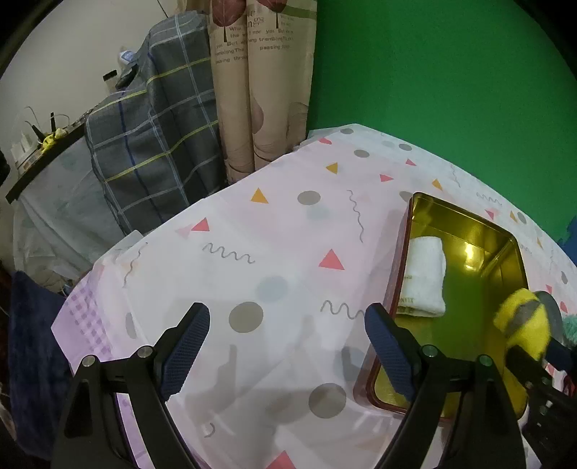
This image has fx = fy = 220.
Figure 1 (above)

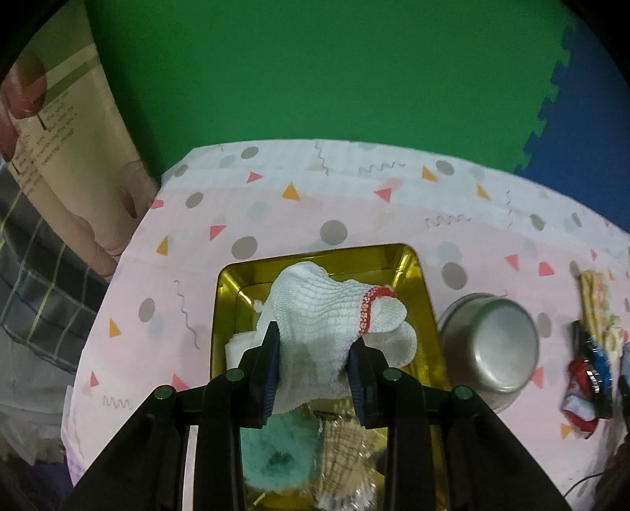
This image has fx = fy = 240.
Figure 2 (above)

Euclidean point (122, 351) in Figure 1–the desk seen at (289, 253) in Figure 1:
0.221 metres
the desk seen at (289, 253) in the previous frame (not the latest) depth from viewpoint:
0.244 metres
